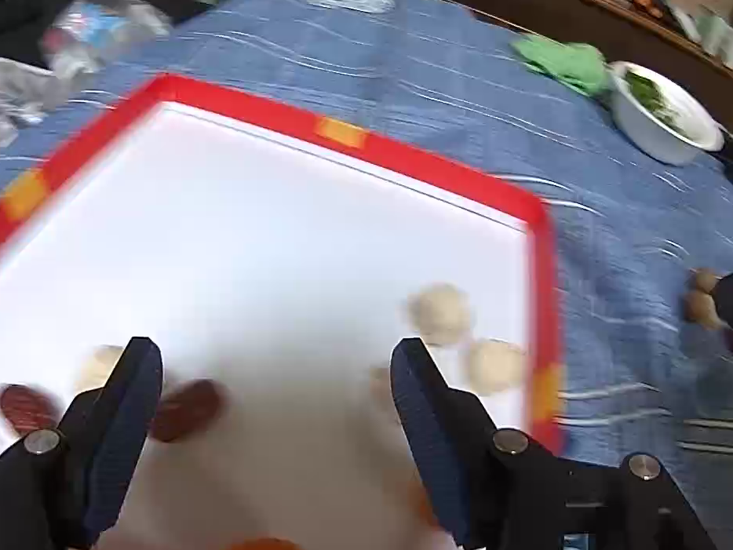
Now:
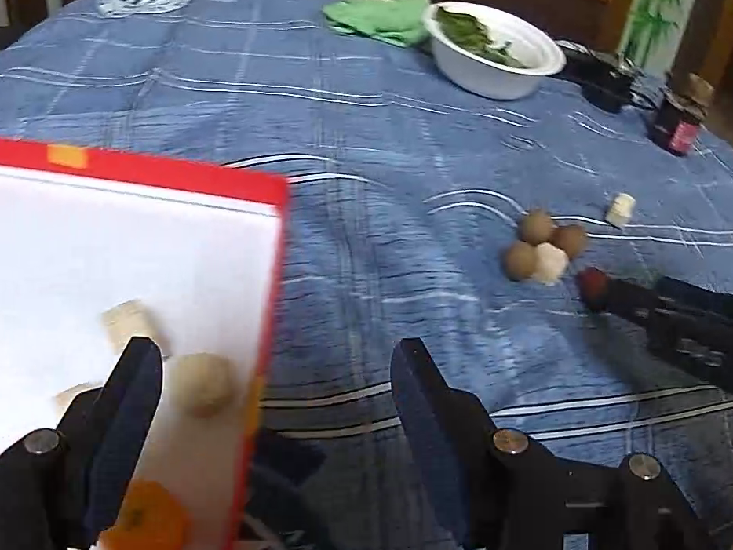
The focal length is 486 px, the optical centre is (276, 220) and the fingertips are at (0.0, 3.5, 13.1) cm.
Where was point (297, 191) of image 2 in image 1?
[547, 212]
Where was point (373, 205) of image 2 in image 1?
[604, 237]
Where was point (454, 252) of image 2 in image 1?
[659, 289]
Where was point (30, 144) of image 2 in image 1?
[297, 111]
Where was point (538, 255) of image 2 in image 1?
[707, 304]
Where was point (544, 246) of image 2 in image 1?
[709, 299]
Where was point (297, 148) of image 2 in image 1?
[541, 173]
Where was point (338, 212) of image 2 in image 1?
[575, 237]
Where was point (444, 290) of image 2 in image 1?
[657, 318]
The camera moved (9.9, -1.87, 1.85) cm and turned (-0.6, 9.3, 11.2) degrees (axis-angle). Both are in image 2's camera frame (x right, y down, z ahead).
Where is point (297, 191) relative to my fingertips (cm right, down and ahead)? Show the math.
Match in image 1: (547, 212)
Lens distortion: too large to triangulate
Depth: about 25.9 cm
Right of the camera = (x - centre x) * depth / focal length = (297 - 276) * 25.9 / 486 = 1.1 cm
Down from the camera = (y - centre y) * depth / focal length = (191 - 220) * 25.9 / 486 = -1.5 cm
From the fingertips = (right, down, depth) - fingertips = (1.1, -1.5, 25.9) - (0.0, 3.5, 13.1) = (1.1, -5.0, 12.8) cm
Between the fingers? no
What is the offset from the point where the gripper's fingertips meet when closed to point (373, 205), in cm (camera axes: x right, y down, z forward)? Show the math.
Match in image 1: (604, 237)
Lens distortion: too large to triangulate
Depth: about 23.8 cm
Right of the camera = (x - centre x) * depth / focal length = (373 - 276) * 23.8 / 486 = 4.8 cm
Down from the camera = (y - centre y) * depth / focal length = (205 - 220) * 23.8 / 486 = -0.7 cm
From the fingertips = (right, down, depth) - fingertips = (4.8, -0.7, 23.8) - (0.0, 3.5, 13.1) = (4.8, -4.2, 10.7) cm
Between the fingers? no
